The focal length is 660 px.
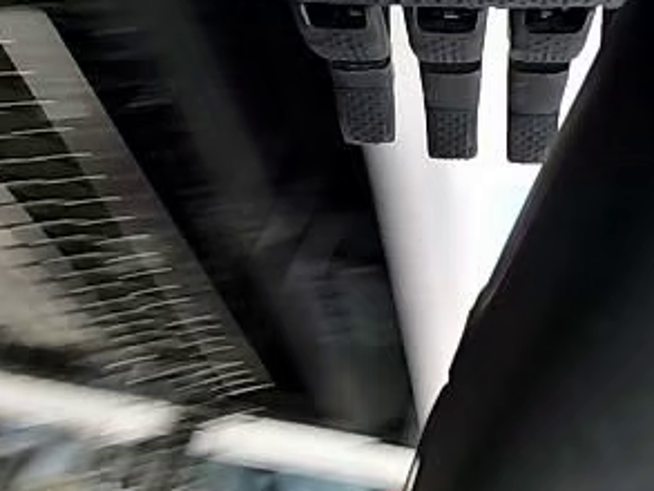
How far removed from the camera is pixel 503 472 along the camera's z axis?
0.181 ft

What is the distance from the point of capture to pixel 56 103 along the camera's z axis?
17.58 inches

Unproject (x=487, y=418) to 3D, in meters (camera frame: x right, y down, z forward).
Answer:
(0.013, 0.014, 0.054)

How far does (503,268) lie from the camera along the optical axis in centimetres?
5.4

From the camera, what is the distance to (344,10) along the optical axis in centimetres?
11.6

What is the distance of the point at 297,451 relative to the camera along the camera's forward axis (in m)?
0.883

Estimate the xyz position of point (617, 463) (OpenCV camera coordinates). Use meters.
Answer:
(0.022, 0.017, 0.049)

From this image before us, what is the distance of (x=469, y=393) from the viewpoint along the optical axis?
0.057m

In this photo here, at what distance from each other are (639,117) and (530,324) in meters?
0.018

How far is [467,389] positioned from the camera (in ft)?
0.187

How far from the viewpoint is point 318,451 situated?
2.863 feet

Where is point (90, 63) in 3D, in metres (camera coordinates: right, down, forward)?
(-0.127, -0.103, 0.409)

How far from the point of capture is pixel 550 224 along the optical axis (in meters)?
0.047
